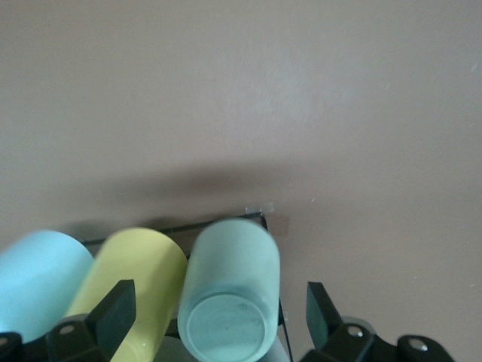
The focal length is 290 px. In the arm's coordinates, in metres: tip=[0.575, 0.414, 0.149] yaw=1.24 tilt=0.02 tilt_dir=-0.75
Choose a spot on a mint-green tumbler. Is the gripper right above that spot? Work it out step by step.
Mint-green tumbler: pixel (228, 308)
Going straight down, the gripper lands at: (225, 276)
Gap right in the image ~ 0.002 m
Gap up in the image ~ -0.017 m
Image right, in the arm's axes = (cos(yaw), sin(yaw)) = (cos(1.24), sin(1.24)) = (0.325, 0.946)
Image up, in the arm's axes = (-sin(yaw), cos(yaw)) = (-0.946, 0.325)
Move = gap right * image right + gap up * image up = 0.002 * (0.325, 0.946) + (-0.017) * (-0.946, 0.325) = (0.017, -0.004) m
Target = tip + move = (0.575, 0.414) + (0.017, -0.004) = (0.592, 0.410) m
Length of the move = sqrt(0.017**2 + (-0.004)**2) = 0.017 m
Lined up (within 0.02 m)? 0.017 < 0.02, so yes
